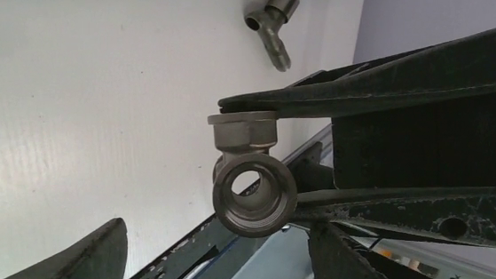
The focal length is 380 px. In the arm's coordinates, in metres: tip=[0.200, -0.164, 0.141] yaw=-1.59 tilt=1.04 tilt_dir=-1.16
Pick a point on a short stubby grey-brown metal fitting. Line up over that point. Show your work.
Short stubby grey-brown metal fitting: pixel (252, 213)
Going straight down, the gripper lands at: (17, 148)
Offset right in the image ≈ -0.012 m (measured in the arm's xy plane; from this camera angle, the point appears right of the landing spot)
Offset up in the image ≈ 0.020 m (measured in the arm's xy plane; from this camera angle, the point appears below the landing spot)
Image right, in the arm's axes = (cos(yaw), sin(yaw)) = (cos(-1.59), sin(-1.59)) = (-0.019, -1.000)
Image up, in the arm's axes = (-sin(yaw), cos(yaw)) = (1.000, -0.019)
Move = offset right × image right + offset up × image up = -0.012 × (-0.019, -1.000) + 0.020 × (1.000, -0.019) = (0.020, 0.012) m
Goal = tip + move = (0.200, -0.164) + (0.020, 0.012) = (0.220, -0.152) m
Length of the move = √(0.020² + 0.012²) = 0.023 m
Lined up before the move (within 0.02 m)? 0.023 ≥ 0.02, so no
